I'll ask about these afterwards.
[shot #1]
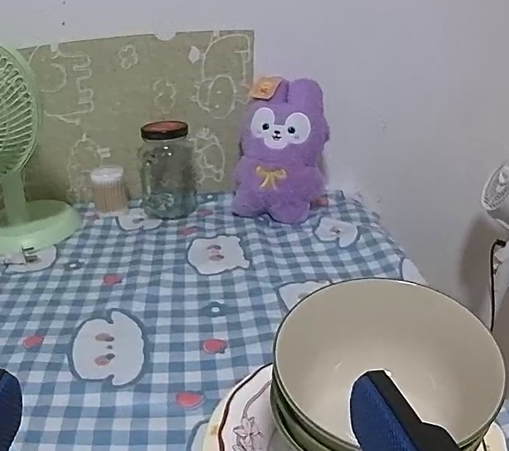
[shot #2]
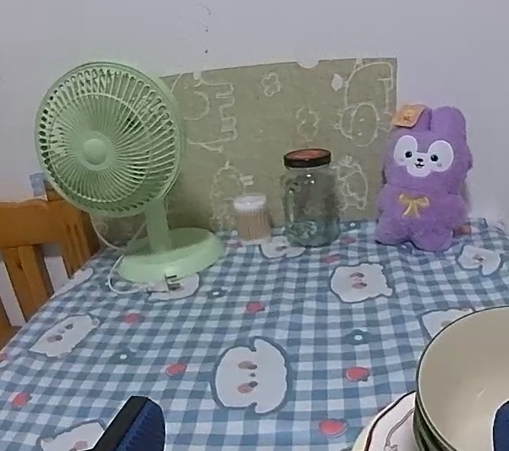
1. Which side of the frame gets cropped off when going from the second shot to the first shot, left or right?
left
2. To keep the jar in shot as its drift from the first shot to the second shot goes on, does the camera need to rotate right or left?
right
